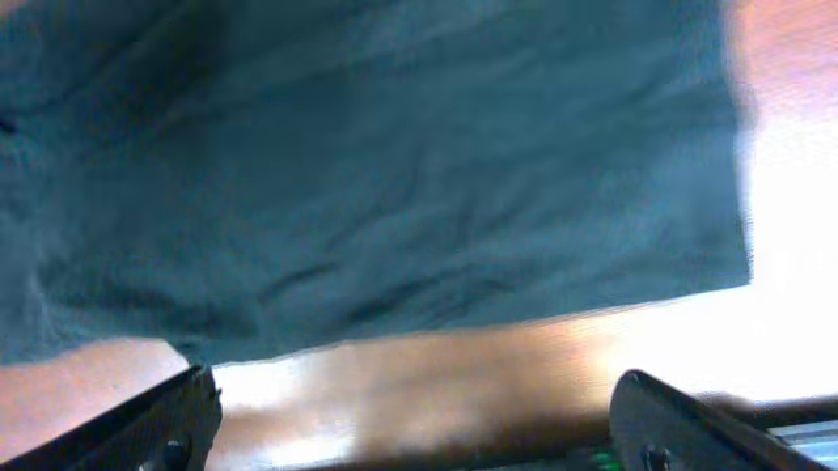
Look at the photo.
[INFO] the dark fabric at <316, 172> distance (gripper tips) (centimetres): 25
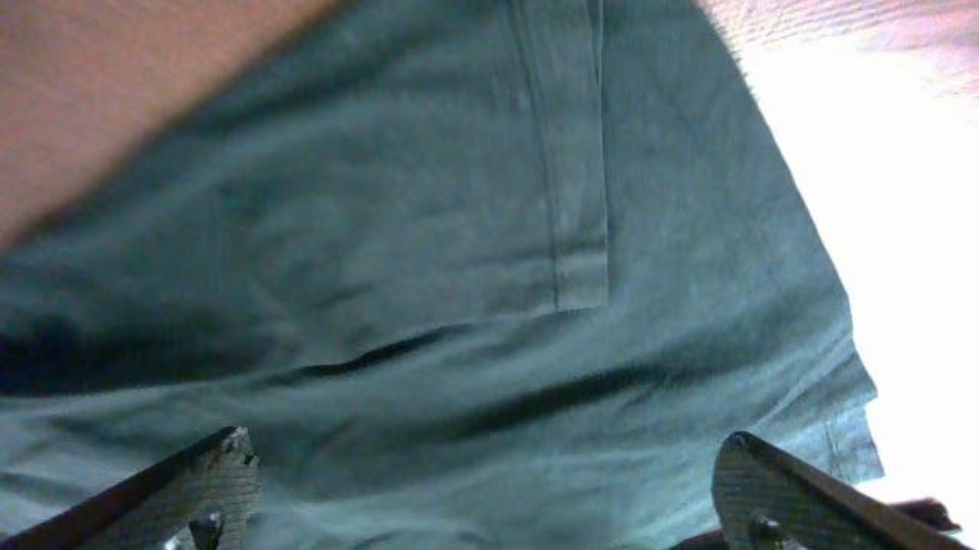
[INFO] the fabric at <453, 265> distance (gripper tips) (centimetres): 14
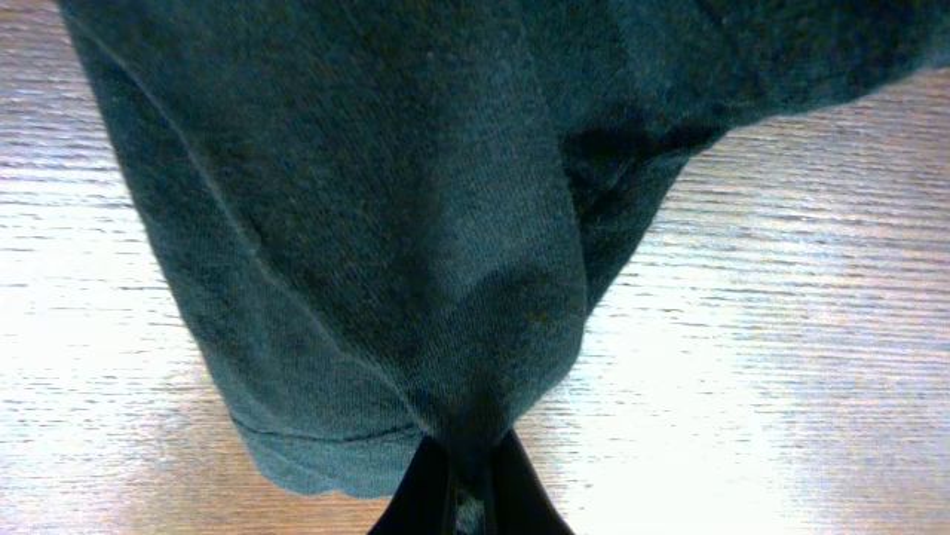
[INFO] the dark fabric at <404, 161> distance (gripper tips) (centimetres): 5
